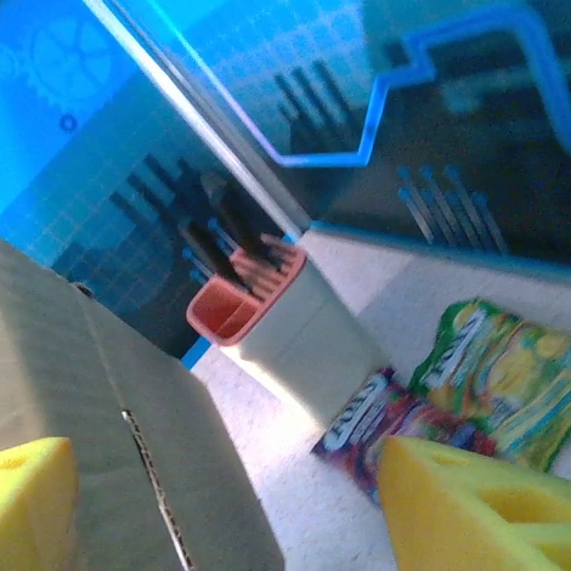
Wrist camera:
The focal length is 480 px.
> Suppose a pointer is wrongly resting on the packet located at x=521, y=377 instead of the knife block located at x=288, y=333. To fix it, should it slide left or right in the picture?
left
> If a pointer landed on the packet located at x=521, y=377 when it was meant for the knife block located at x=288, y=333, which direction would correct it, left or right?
left
